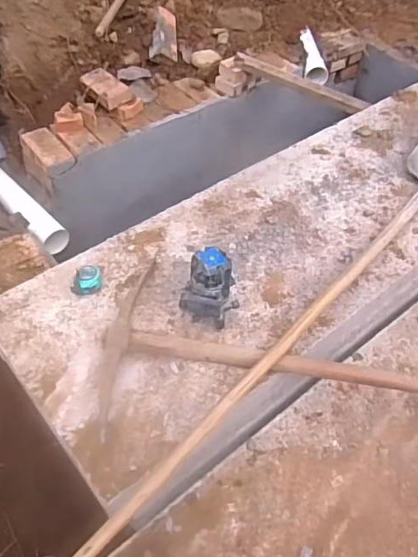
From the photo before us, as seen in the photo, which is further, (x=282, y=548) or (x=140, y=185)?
(x=140, y=185)

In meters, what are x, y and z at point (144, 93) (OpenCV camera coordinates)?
(-0.283, -0.805, 2.237)

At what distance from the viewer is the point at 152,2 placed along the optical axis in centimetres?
234.7

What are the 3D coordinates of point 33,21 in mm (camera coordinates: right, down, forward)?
(-704, -1030, 2072)

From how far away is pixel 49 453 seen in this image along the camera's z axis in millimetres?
1354

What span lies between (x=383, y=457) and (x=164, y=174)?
1503mm

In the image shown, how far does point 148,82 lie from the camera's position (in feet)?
7.603

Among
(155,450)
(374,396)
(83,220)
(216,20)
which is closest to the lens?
(155,450)

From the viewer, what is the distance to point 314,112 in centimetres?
240.5

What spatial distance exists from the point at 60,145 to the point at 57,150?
0.027m

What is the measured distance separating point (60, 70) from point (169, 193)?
0.692 m

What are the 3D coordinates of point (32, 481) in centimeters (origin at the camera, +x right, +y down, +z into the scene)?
(-45.8, 52.7, 130.6)

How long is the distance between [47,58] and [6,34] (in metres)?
0.184

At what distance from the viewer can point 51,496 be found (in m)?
1.298

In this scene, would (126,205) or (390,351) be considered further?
(126,205)

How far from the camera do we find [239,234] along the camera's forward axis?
1.406 metres

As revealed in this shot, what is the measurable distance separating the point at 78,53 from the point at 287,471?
1.893m

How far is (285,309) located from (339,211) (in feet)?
1.413

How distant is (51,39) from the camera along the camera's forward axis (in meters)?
2.131

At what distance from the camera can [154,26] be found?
234.8 centimetres

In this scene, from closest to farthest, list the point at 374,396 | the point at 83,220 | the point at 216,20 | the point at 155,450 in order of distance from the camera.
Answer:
the point at 155,450, the point at 374,396, the point at 83,220, the point at 216,20

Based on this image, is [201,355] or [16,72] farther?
[16,72]

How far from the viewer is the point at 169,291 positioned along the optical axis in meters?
1.259
